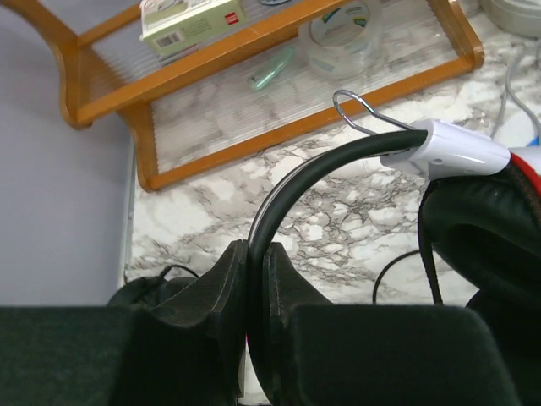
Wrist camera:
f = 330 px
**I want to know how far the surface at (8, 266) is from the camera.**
About 39.5 centimetres from the camera.

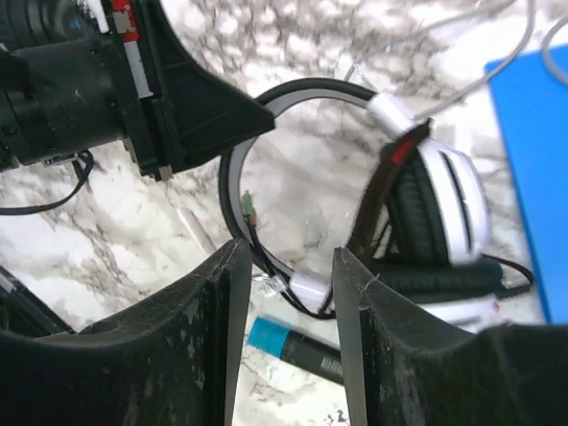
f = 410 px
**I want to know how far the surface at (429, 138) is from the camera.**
About 25.0 centimetres from the camera.

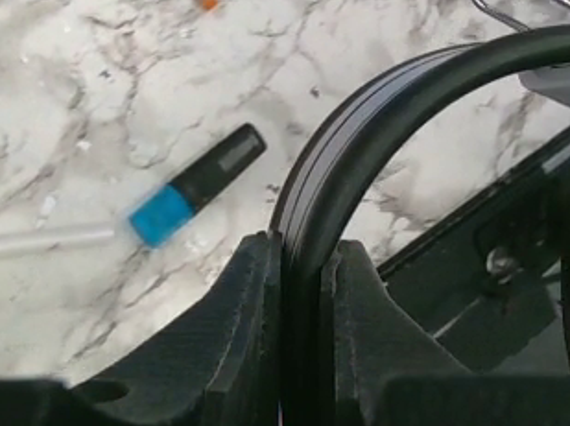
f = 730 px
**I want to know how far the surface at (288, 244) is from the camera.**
About 13.1 centimetres from the camera.

